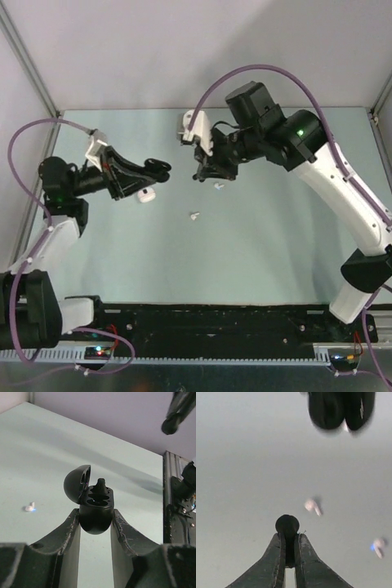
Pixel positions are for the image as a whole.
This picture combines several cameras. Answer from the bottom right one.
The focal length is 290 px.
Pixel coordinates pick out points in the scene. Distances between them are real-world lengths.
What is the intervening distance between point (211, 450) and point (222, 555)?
16.9 cm

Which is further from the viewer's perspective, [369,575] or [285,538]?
[369,575]

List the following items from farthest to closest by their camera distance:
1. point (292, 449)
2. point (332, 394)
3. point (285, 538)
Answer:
point (292, 449)
point (332, 394)
point (285, 538)

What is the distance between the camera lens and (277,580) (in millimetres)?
86

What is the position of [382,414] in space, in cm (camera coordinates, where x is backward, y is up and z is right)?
(-51.5, 13.1, 15.3)

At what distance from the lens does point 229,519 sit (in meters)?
0.47

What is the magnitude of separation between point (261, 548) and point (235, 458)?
151 millimetres

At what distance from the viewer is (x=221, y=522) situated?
46.4 centimetres

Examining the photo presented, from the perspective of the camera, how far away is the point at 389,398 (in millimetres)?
520

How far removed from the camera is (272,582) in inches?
3.27

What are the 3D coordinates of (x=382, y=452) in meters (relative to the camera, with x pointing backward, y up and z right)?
(-0.508, 0.064, 0.151)

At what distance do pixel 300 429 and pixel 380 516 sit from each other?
0.20 m

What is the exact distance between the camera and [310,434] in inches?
19.51

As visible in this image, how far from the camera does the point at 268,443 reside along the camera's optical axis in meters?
0.48

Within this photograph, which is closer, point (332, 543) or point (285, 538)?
point (285, 538)

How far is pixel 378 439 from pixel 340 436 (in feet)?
0.22

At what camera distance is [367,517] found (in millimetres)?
494
